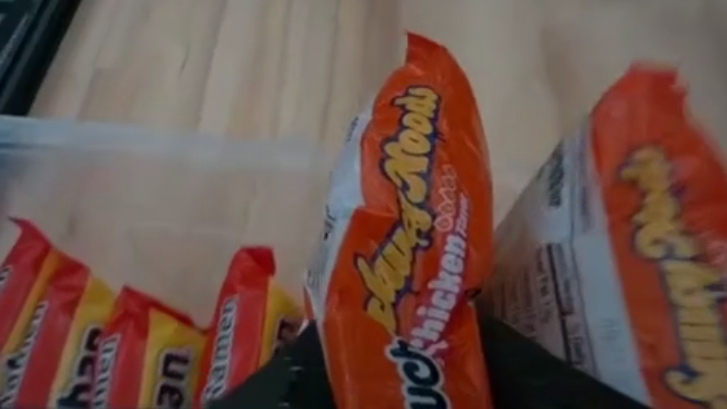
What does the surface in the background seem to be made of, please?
Light-coloured wood

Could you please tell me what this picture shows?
It shows a close view of several brightly coloured food packets, some of them in a clear container, on a wooden surface.

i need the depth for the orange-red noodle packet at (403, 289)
0.079 m

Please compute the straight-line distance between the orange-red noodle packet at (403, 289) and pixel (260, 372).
0.025 m

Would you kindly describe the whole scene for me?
An orange packet with the word "chicken" on it stands out in the middle, with a similar, blurrier orange packet to the right. On the left, a row of red and yellow packets, some showing the word "Ramen", sits in a clear container. Pale wood is visible behind them, and dark gripper parts appear at the bottom edge.

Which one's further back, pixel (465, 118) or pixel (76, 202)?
pixel (76, 202)

